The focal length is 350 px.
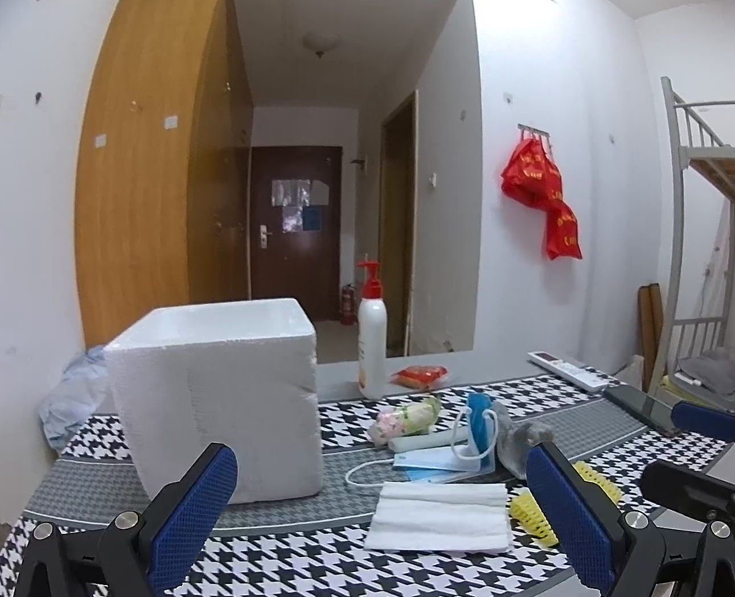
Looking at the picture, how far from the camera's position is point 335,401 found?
1.617ft

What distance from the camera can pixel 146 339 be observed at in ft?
0.906

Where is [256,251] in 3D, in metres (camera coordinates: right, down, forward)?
(-1.239, -0.541, 3.781)

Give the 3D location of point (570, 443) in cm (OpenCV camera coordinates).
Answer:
(25.6, 17.6, 36.0)

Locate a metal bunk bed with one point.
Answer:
(730,173)

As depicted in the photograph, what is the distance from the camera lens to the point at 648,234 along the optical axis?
1.798m

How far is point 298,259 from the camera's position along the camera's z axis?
3911mm

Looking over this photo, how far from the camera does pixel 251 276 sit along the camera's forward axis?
3.814 meters

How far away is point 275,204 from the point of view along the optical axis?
3.748 m

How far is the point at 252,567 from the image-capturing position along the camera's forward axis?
199mm

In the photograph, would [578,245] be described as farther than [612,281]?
No

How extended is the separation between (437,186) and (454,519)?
188.4 cm

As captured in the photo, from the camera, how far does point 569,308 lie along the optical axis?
1.694 metres

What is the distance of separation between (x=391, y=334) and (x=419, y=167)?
1.525 meters

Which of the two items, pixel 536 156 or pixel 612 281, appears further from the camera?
pixel 612 281

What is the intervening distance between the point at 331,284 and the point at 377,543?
386.6cm

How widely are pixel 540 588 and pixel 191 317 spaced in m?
0.435

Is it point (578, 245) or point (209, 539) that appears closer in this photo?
point (209, 539)
